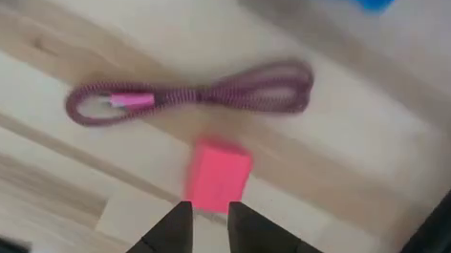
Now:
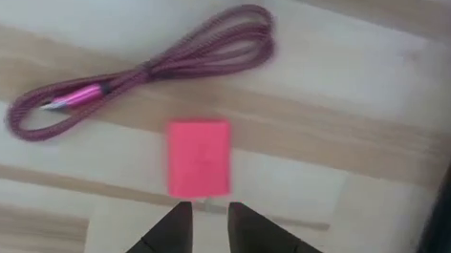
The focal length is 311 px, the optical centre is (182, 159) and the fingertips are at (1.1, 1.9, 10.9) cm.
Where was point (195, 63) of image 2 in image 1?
[241, 96]
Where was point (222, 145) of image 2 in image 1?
[243, 174]
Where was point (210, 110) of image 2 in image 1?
[239, 137]
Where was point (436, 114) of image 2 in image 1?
[419, 186]
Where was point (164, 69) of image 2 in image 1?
[215, 95]
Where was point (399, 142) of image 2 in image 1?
[382, 202]
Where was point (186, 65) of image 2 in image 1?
[234, 96]
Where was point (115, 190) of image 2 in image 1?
[137, 181]
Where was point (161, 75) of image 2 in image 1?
[211, 100]
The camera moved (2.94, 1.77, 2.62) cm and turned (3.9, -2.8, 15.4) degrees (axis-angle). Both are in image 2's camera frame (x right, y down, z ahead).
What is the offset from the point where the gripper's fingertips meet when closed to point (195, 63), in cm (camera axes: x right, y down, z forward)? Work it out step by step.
Same point in image 1: (241, 96)
Lens distortion: small
Without the rotation = (241, 96) rotated by (-3.9, 2.8, -15.4) degrees = (240, 102)
Disparity in x = 240 - 195 = 45 px
Pixels from centre = 240 - 182 = 58 px
Depth = (focal length * move right - pixels from centre * move ahead) / disparity = (311 * 2.94 - 58 * 2.62) / 45 = (914.34 - 151.96) / 45 = 762.38 / 45 = 16.9 cm
Right of the camera = (x - centre x) * depth / focal length = (195 - 182) * 16.9 / 311 = 0.7 cm
Down from the camera = (y - centre y) * depth / focal length = (63 - 159) * 16.9 / 311 = -5.2 cm
From the fingertips = (right, down, depth) - fingertips = (0.7, -5.2, 16.9) - (1.1, 1.9, 10.9) = (-0.4, -7.1, 6.0) cm
If I closed now, would that point be between the fingertips? no
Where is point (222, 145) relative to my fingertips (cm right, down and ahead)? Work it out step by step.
Same point in image 1: (243, 174)
Lens distortion: small
Without the rotation = (243, 174) rotated by (-3.9, 2.8, -15.4) degrees = (264, 176)
Disparity in x = 264 - 222 = 42 px
Pixels from centre = 264 - 182 = 82 px
Depth = (focal length * move right - pixels from centre * move ahead) / disparity = (311 * 2.94 - 82 * 2.62) / 42 = (914.34 - 214.84) / 42 = 699.5 / 42 = 16.7 cm
Right of the camera = (x - centre x) * depth / focal length = (222 - 182) * 16.7 / 311 = 2.1 cm
Down from the camera = (y - centre y) * depth / focal length = (145 - 159) * 16.7 / 311 = -0.8 cm
From the fingertips = (right, down, depth) - fingertips = (2.1, -0.8, 16.7) - (1.1, 1.9, 10.9) = (1.0, -2.7, 5.8) cm
If I closed now, would that point be between the fingertips? no
